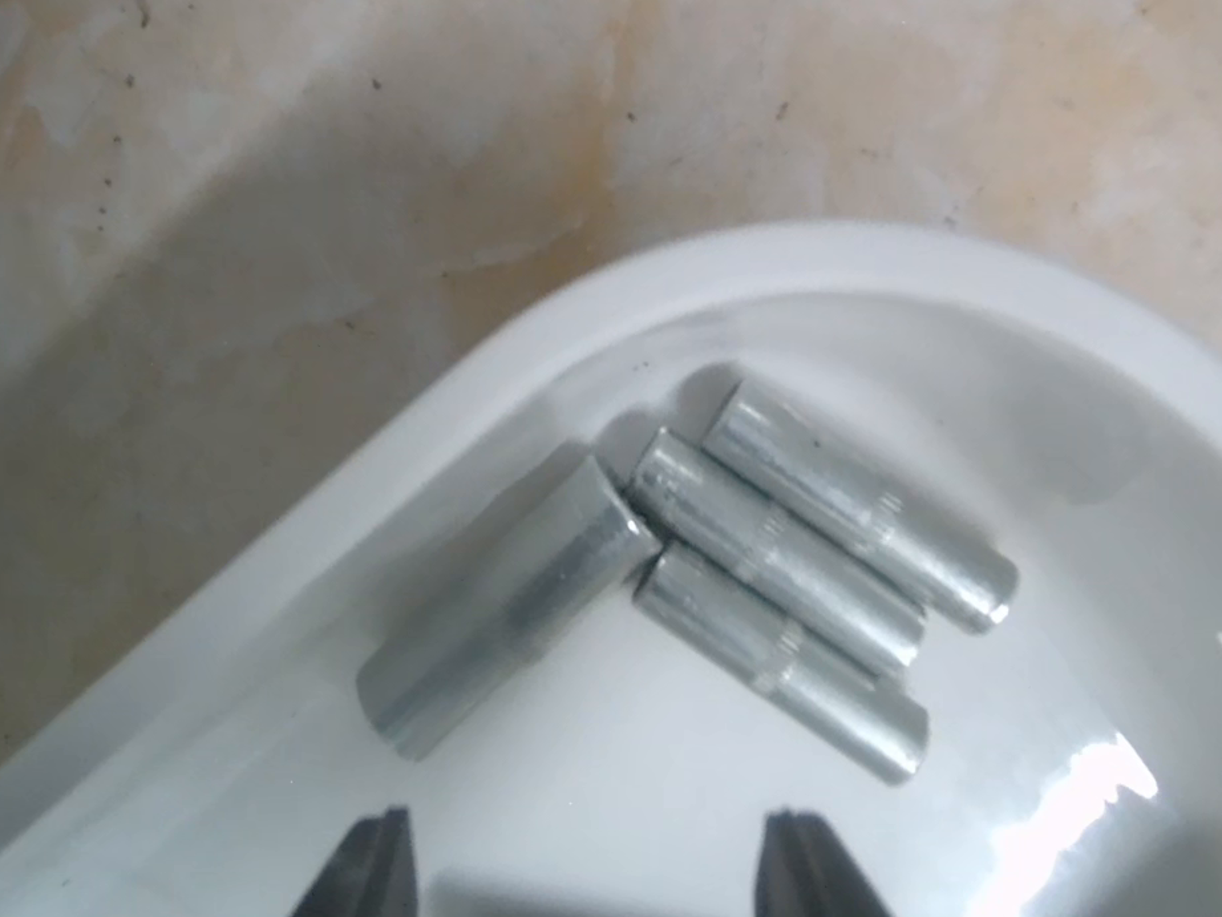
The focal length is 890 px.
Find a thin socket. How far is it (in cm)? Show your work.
Location: (841, 492)
Edges: (721, 411), (1008, 608)
Apparent size = √((1008 - 721)² + (608 - 411)²) = 348 px
True size ≈ 5.1 cm
Depth = focal length × true size / apparent size = 890 × 5.1 / 348 = 13.0 cm
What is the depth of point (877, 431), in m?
0.14
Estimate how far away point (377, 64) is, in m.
0.14
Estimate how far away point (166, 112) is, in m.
0.15
